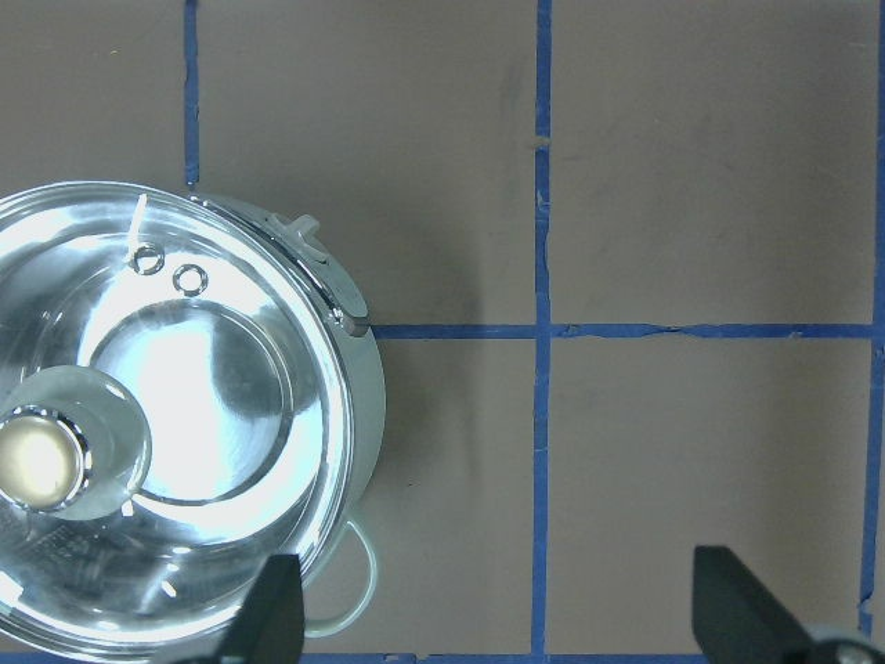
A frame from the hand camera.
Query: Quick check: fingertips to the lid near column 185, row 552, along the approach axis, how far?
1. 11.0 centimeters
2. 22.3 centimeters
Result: 2
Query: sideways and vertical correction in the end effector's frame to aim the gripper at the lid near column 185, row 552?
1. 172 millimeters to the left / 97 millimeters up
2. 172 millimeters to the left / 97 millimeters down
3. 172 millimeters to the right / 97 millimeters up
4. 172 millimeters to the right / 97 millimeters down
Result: 2
